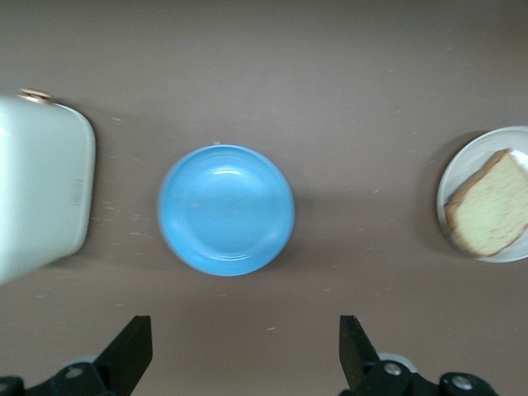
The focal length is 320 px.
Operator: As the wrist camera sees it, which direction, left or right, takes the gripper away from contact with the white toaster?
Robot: right
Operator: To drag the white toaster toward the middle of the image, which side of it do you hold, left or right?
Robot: right
